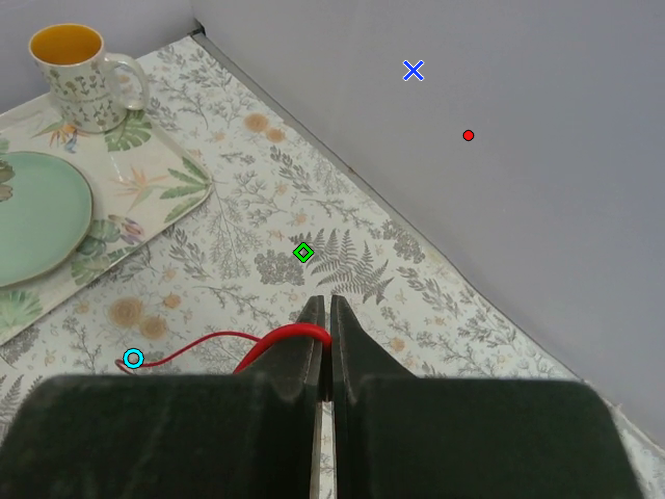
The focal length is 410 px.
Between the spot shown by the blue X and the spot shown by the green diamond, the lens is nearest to the spot shown by the blue X.
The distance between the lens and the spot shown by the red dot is 473 mm.
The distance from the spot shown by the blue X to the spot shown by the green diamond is 271 mm.
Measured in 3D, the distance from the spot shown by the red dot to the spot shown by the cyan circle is 473 mm.
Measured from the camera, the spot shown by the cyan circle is 482 mm away.
